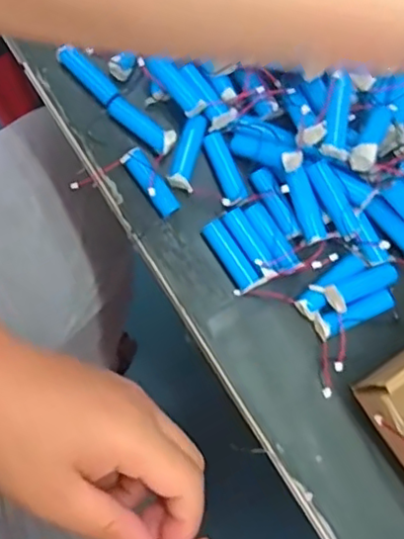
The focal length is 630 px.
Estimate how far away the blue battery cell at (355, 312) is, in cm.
40.0
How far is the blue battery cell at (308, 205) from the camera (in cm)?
39.6
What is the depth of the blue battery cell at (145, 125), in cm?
42.5
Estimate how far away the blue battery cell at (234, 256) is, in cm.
40.6
